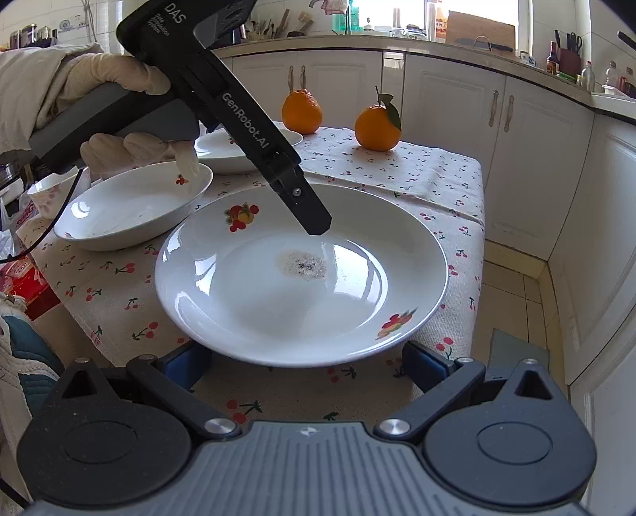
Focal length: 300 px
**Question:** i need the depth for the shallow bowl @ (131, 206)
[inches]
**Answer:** 11.5

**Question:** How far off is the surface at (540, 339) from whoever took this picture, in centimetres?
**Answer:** 78.5

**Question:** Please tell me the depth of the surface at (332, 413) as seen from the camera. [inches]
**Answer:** 5.1

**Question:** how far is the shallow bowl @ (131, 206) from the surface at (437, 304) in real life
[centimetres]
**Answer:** 32.4

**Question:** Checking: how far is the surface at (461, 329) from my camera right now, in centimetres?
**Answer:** 16.8

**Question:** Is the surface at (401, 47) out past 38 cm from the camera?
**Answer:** yes

